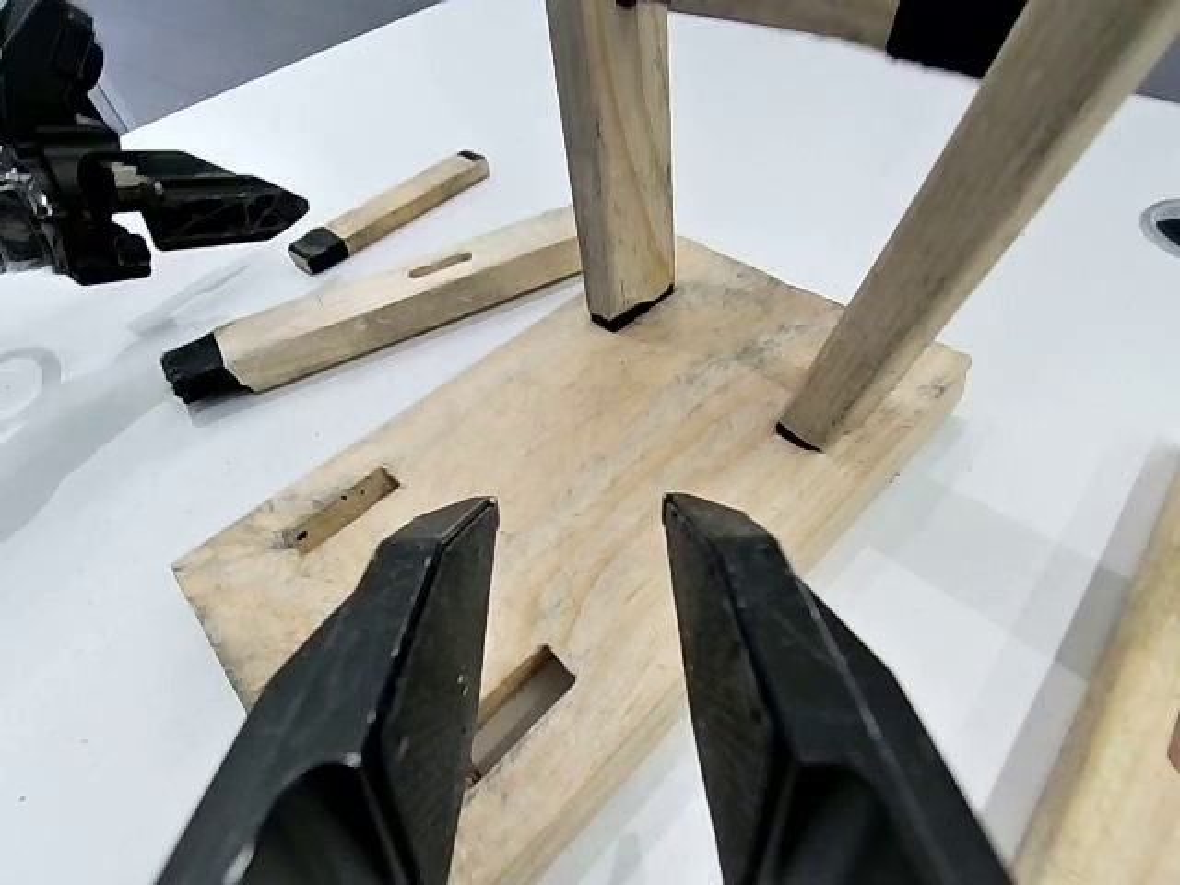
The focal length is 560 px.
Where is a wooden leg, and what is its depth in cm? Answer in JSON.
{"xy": [609, 45], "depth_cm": 16.3}
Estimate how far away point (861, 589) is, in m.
0.172
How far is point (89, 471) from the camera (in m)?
0.251
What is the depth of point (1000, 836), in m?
0.131
